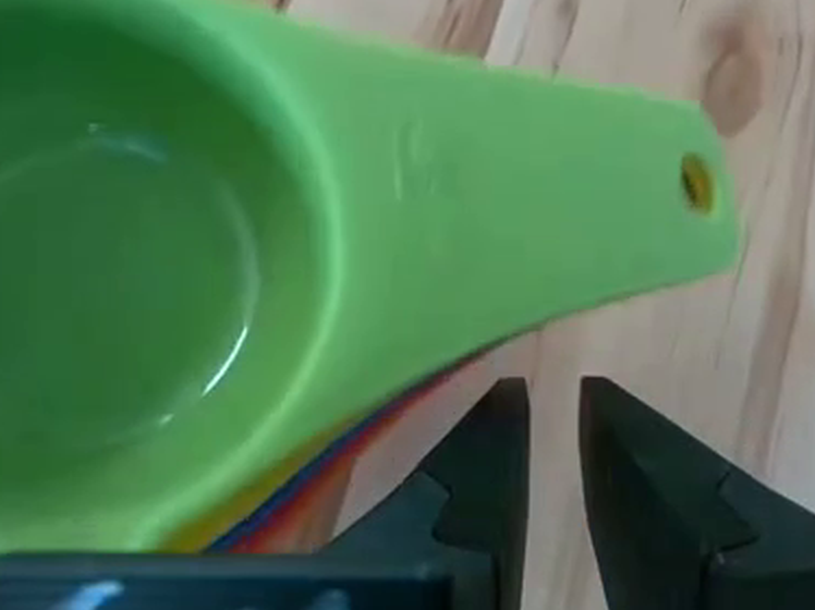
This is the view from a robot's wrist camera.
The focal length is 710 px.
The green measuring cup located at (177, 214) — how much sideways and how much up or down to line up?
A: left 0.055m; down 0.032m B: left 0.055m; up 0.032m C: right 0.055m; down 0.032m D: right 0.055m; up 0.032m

B

